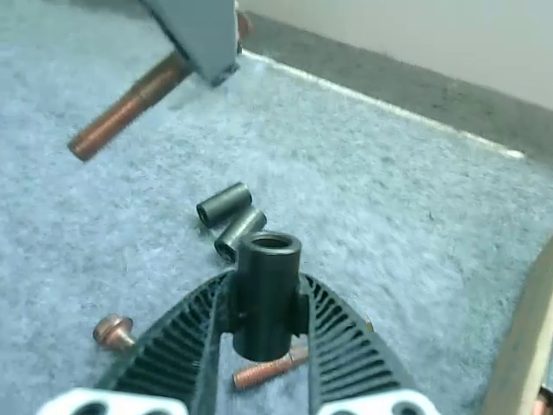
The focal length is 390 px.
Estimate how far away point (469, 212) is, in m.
0.284
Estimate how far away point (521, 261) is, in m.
0.255
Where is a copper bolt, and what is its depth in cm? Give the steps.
Position in the image: (112, 330)
Edge pixels: (95, 327), (130, 336)
Apparent span = √((130 − 95)² + (336 − 327)²) = 36 px
True span ≈ 1.7 cm
Depth = focal length × true span / apparent span = 390 × 1.7 / 36 = 18.4 cm
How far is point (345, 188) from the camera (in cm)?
29.1
